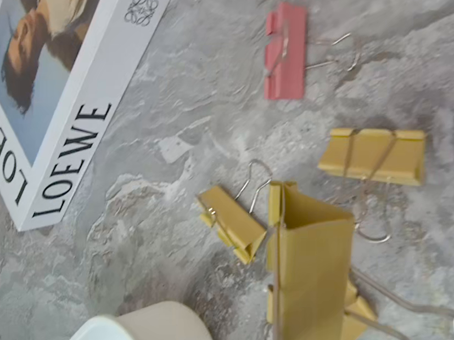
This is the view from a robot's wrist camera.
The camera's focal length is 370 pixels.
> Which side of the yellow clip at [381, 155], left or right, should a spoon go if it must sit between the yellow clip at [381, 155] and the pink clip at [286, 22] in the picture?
Left
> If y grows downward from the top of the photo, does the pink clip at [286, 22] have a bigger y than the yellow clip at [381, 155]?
No
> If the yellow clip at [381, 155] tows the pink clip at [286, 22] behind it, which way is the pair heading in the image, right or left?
Right
